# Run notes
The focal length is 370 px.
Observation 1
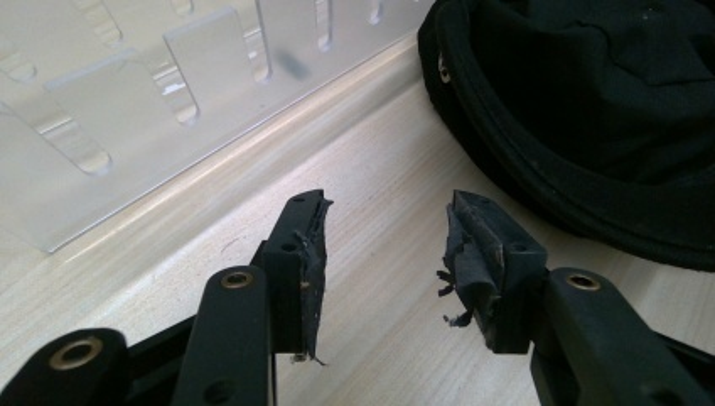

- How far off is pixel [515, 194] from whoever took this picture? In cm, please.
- 18.8 cm
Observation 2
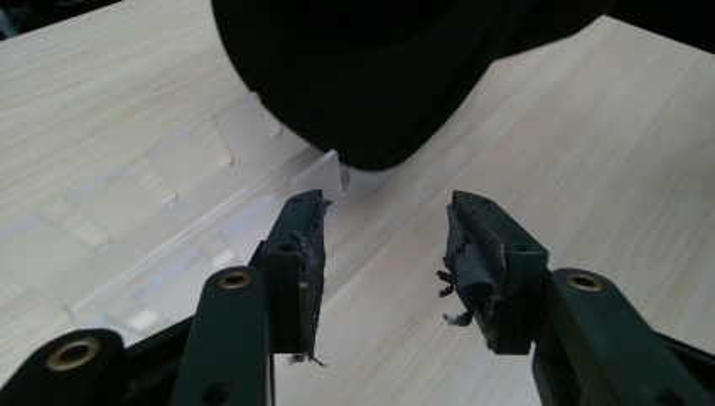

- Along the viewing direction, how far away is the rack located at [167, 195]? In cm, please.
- 21.1 cm
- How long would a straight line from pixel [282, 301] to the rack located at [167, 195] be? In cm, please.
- 16.5 cm
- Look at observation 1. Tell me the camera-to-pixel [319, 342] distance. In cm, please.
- 14.3 cm
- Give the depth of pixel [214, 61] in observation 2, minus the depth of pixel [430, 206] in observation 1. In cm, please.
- 15.6 cm
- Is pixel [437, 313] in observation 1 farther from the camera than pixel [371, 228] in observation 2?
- no
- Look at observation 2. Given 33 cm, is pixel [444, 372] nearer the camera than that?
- yes
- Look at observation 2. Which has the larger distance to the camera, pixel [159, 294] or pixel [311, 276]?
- pixel [159, 294]
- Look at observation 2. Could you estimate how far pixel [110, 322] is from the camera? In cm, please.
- 13.8 cm
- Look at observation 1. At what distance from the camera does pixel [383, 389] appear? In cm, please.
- 13.7 cm
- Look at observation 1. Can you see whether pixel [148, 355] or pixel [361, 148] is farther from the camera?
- pixel [361, 148]
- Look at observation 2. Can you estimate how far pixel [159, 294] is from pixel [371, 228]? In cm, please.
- 12.7 cm
